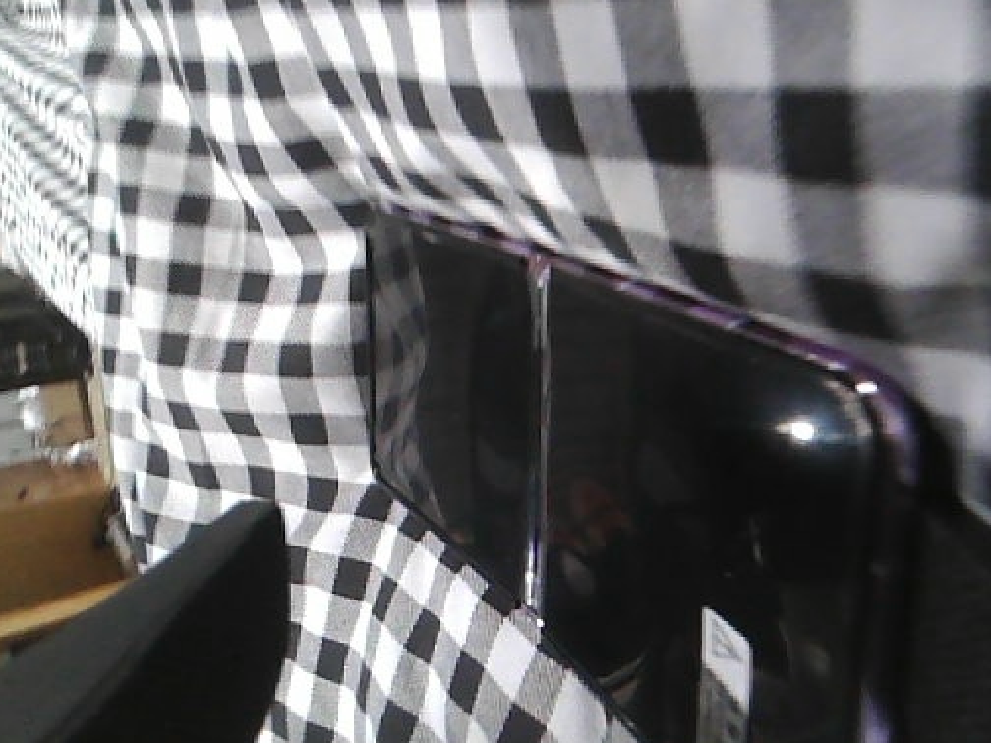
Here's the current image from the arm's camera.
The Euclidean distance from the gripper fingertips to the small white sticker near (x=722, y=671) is 32 mm.
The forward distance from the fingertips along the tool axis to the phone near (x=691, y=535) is 19 mm.
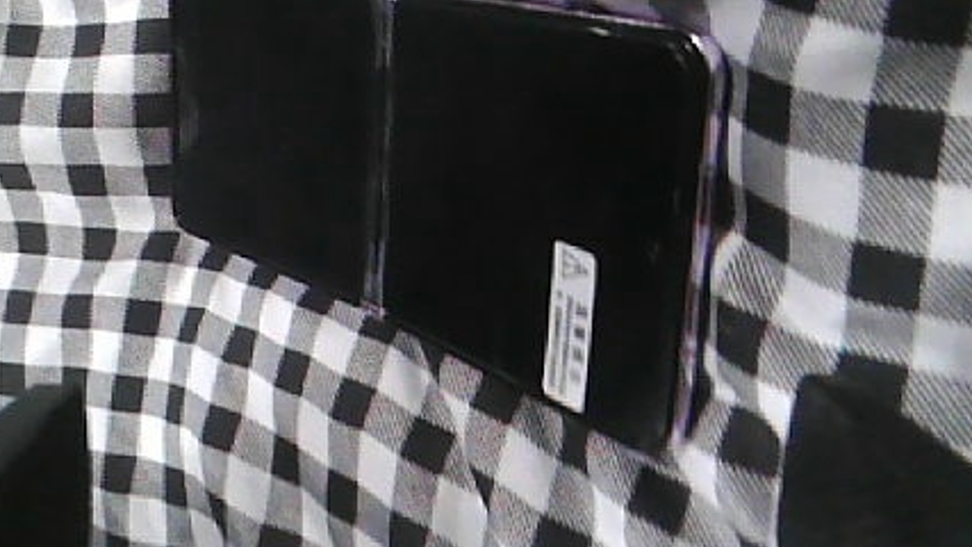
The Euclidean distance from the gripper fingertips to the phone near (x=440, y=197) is 113 mm.
